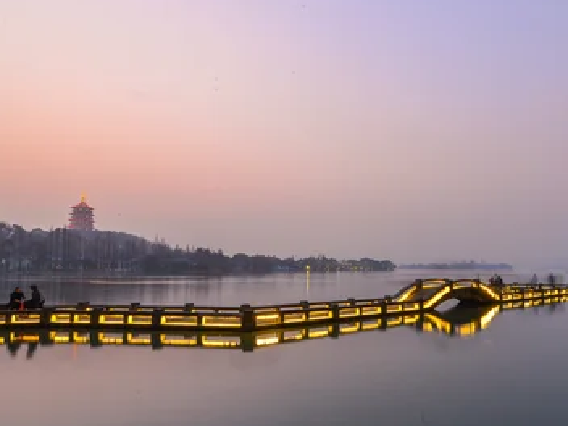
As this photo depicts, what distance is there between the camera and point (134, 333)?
767 inches

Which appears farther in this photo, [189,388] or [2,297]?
[2,297]

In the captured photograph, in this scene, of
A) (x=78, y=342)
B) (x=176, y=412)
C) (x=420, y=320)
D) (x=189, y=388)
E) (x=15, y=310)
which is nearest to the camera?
(x=176, y=412)

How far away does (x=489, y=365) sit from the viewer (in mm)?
12771

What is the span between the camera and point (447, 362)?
13.3 meters

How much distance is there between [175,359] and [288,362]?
10.2ft

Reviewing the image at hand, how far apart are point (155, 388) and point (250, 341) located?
22.4ft

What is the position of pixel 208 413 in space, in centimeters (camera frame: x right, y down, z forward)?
(-125, 346, 896)

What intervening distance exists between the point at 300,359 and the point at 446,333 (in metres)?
8.01

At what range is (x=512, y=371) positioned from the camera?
38.8 feet

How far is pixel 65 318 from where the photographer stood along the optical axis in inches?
821

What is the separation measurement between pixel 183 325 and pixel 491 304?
76.8 ft

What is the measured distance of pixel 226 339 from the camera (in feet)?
58.9

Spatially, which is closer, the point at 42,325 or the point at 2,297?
the point at 42,325

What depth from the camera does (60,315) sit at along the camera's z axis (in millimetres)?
20827

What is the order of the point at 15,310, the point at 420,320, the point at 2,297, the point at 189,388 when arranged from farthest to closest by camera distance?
the point at 2,297
the point at 420,320
the point at 15,310
the point at 189,388

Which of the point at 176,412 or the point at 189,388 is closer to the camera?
the point at 176,412

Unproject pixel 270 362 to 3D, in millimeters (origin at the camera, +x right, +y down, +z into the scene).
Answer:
(-324, 4025, 13846)

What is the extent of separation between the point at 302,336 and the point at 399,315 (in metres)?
8.68

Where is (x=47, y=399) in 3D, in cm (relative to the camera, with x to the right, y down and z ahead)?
(-431, 348, 1011)

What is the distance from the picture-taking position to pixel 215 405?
9.44 m

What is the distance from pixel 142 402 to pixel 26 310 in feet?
42.9

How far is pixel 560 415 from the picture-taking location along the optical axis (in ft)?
26.6
